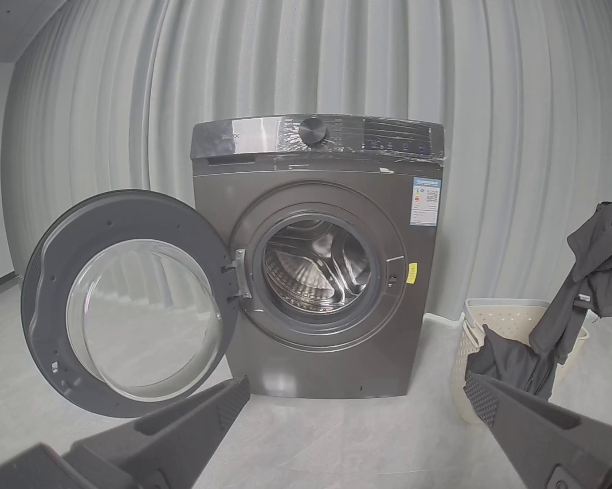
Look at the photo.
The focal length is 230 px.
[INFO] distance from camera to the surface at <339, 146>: 0.468 metres
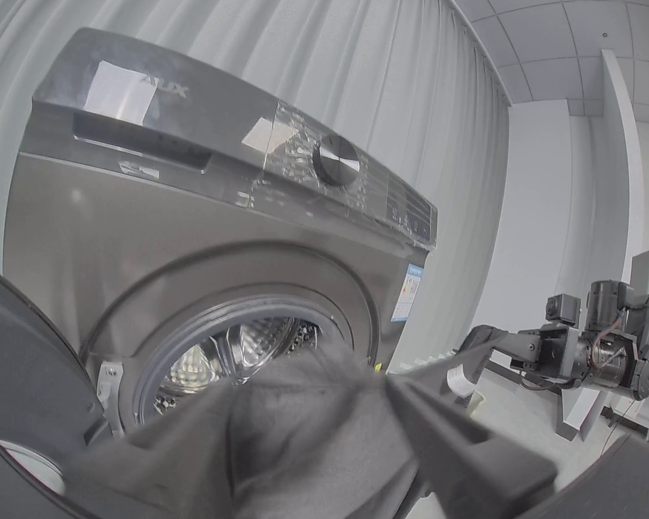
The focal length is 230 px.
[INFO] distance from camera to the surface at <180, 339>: 0.199 metres
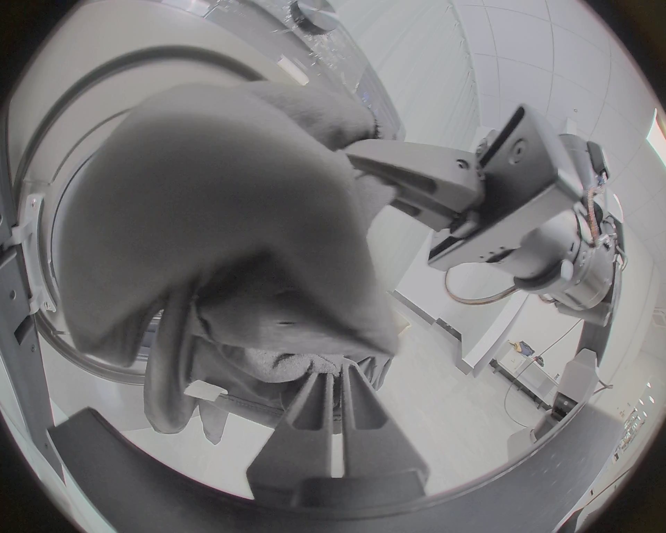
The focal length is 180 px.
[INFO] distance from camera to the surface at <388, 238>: 1.573 metres
